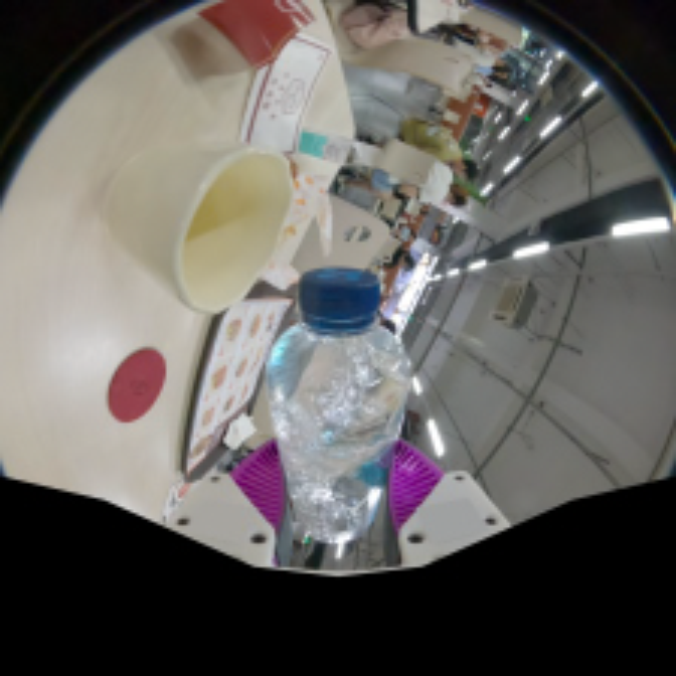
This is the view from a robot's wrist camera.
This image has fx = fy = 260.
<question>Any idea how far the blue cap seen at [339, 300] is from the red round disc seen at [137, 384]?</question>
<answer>0.25 m</answer>
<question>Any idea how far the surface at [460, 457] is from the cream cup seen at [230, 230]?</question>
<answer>4.96 m</answer>
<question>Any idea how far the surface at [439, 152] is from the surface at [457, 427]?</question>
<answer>4.62 m</answer>
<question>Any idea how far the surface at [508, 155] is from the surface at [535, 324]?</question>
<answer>5.04 m</answer>
